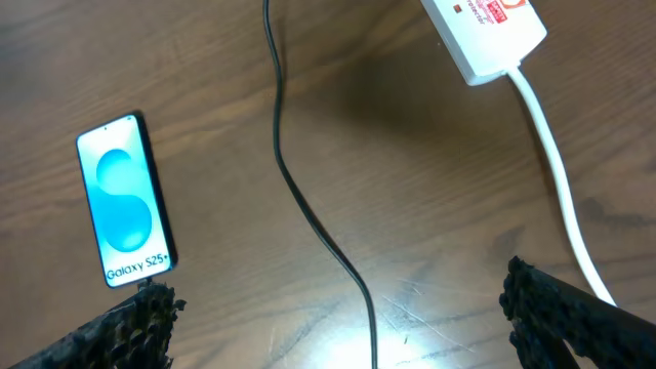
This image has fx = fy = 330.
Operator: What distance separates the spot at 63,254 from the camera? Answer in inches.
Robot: 13.0 inches
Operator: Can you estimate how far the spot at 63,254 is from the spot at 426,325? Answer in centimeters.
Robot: 35.4 centimeters
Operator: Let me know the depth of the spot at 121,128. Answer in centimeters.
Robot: 32.2 centimeters
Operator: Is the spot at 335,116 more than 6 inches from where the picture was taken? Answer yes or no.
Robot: Yes
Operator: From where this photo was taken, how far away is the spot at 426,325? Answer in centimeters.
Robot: 26.9 centimeters
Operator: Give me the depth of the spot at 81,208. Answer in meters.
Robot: 0.332 meters
